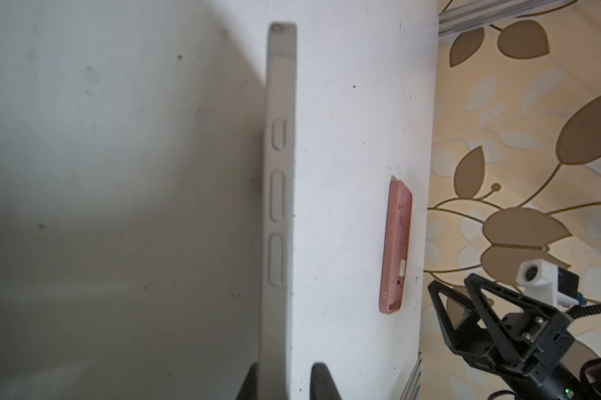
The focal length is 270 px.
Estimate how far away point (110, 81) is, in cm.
6.9
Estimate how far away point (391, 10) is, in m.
0.282
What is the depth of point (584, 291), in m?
0.495
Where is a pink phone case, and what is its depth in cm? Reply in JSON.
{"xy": [400, 196], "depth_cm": 34.2}
